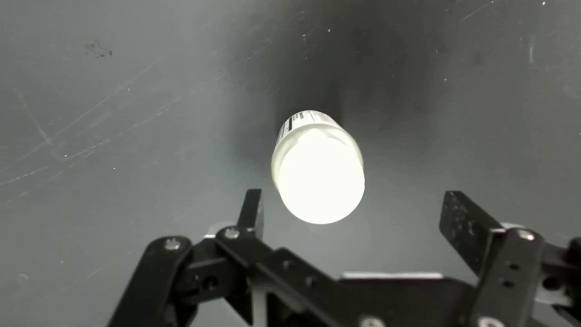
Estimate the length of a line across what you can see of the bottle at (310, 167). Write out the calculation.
Actual size ≈ 4.7 cm
Endpoints: (271, 171), (363, 162)
Size in the image = √((363 - 271)² + (171 - 162)²) = 92 px
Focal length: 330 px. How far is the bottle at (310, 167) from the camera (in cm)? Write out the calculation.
Distance = focal length × actual size / size in the image = 330 × 4.7 / 92 = 16.9 cm
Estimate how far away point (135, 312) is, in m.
0.079
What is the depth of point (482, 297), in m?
0.078
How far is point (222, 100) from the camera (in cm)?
25.1
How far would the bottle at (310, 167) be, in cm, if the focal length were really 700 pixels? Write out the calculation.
Distance = focal length × actual size / size in the image = 700 × 4.7 / 92 = 35.8 cm
